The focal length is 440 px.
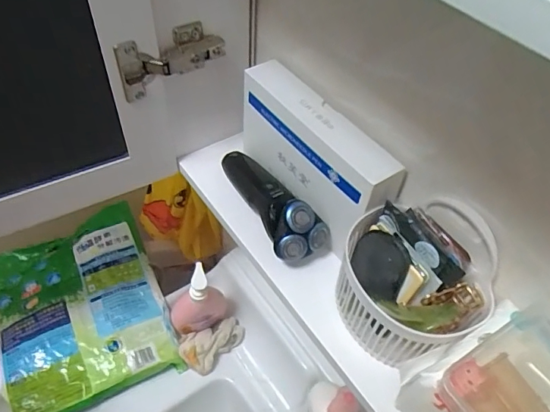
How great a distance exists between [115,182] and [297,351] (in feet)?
1.345

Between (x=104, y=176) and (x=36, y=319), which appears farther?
(x=36, y=319)

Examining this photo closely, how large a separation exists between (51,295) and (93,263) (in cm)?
8.1

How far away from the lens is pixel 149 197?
0.838 m

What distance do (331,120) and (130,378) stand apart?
1.649 feet

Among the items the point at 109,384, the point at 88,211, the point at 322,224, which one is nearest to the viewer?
the point at 322,224

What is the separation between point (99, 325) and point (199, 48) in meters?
0.469

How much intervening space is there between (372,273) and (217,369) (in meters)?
0.446

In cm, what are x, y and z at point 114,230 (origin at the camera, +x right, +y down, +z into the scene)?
(-28.6, 4.4, 79.1)

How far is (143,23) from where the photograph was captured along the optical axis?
0.377 meters

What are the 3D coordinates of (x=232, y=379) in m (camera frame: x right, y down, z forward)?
(-0.069, 0.280, 0.715)

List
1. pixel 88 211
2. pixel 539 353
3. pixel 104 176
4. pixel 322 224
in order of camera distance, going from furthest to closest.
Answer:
pixel 88 211, pixel 104 176, pixel 322 224, pixel 539 353

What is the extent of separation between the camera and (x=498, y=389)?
282 mm

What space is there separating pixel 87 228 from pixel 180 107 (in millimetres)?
448

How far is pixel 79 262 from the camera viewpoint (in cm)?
74.3

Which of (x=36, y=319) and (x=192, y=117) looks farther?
(x=36, y=319)

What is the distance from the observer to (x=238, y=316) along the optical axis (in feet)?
2.482

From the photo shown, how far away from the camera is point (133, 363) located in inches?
26.23

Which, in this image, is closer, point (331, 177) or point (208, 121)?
point (331, 177)

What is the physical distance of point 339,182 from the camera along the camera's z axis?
0.390m

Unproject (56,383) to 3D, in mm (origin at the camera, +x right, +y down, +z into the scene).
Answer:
(-319, 260, 646)

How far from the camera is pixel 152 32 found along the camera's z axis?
392 mm

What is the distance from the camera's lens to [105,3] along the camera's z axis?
34.3 centimetres
